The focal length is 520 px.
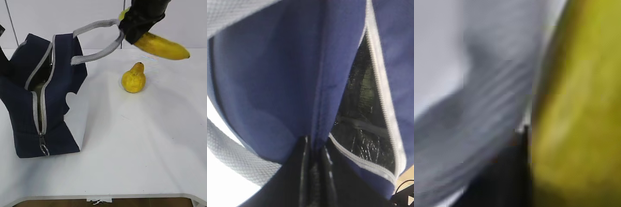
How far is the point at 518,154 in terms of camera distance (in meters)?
0.11

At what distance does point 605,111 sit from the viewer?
89 millimetres

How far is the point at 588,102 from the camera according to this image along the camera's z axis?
0.293 ft

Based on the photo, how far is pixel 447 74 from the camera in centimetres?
31.5

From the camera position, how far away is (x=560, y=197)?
9.3cm

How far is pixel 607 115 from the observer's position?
89 mm

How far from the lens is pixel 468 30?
314 millimetres

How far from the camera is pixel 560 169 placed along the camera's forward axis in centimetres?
9.2
